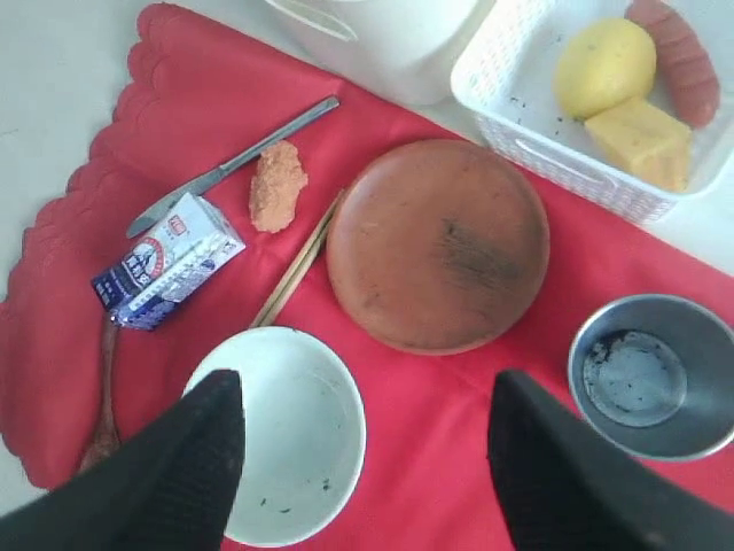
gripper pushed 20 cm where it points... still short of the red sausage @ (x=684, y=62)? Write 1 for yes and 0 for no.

1

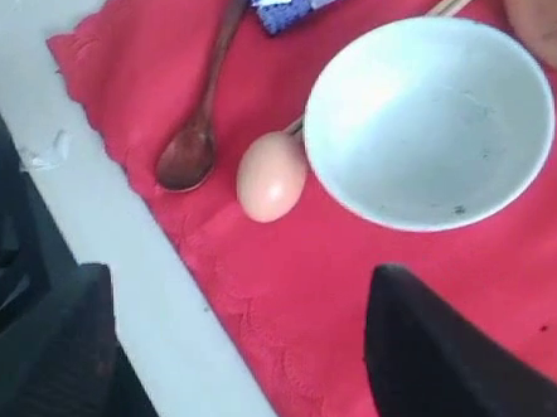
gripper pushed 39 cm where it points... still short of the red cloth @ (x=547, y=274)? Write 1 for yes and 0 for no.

0

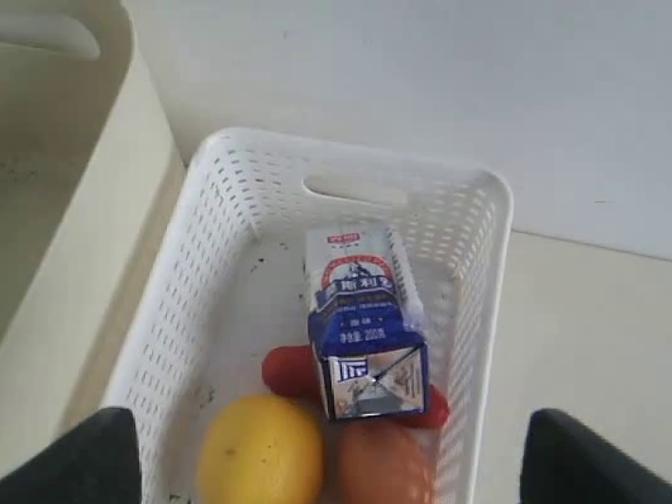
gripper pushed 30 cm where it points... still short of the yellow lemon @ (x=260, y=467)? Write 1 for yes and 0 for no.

0

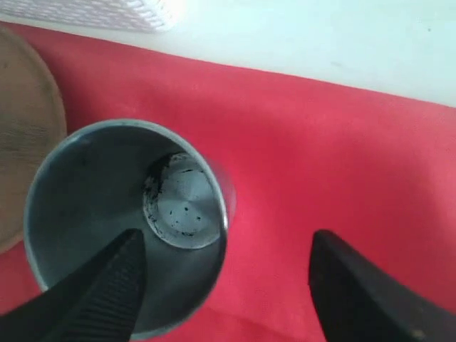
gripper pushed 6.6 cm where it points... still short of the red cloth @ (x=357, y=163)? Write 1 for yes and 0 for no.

0

